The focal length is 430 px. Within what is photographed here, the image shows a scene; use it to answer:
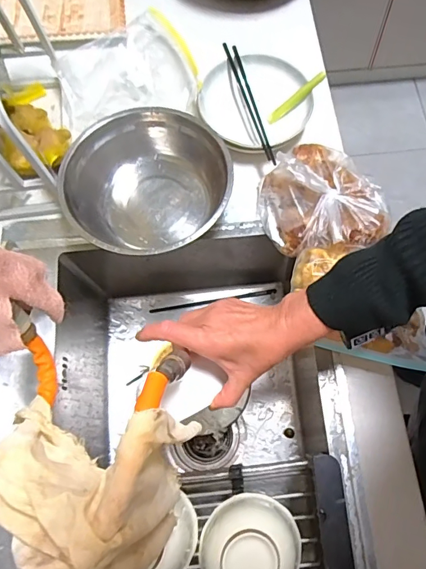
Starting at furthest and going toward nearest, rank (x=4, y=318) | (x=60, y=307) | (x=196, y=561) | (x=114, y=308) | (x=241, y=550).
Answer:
(x=114, y=308) → (x=196, y=561) → (x=241, y=550) → (x=60, y=307) → (x=4, y=318)

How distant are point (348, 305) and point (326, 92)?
447 mm

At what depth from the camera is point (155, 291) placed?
84.3 cm

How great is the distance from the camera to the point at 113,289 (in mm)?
807

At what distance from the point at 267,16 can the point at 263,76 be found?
0.193 m

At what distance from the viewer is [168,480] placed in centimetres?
44.7

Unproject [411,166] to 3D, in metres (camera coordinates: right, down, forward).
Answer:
(0.735, -0.435, 1.531)

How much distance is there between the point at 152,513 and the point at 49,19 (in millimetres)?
813

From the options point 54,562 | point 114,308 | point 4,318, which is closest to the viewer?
point 54,562

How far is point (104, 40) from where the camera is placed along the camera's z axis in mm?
771

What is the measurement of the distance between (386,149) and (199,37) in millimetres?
995

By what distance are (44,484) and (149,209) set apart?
42.6 cm

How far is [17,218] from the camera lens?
688mm

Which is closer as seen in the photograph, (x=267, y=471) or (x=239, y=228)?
(x=267, y=471)

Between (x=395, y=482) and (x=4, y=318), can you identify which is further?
(x=395, y=482)

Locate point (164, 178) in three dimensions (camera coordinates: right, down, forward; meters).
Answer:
(-0.071, -0.164, 0.699)

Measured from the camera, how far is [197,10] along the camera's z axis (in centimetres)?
82.6

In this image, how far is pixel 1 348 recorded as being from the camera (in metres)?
0.396

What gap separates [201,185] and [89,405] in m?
0.391

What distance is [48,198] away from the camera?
0.697 metres

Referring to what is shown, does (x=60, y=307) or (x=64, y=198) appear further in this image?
(x=64, y=198)

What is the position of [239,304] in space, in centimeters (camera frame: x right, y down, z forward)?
(2.8, 2.0, 43.5)

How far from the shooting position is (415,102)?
162.3 centimetres
